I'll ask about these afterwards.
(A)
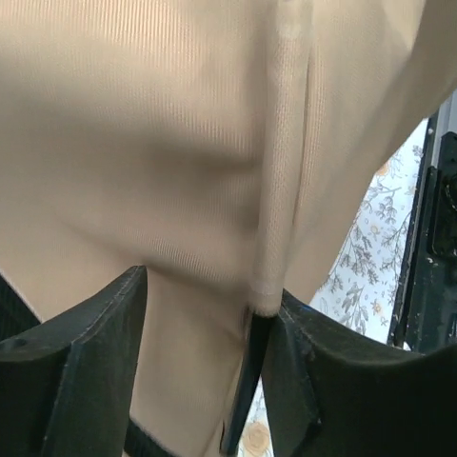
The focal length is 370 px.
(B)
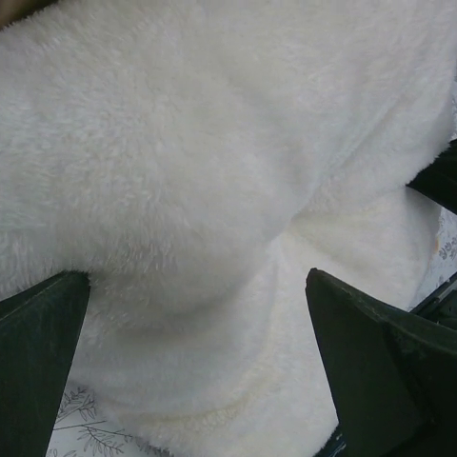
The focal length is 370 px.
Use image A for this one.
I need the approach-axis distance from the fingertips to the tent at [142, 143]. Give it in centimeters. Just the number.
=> 1.6
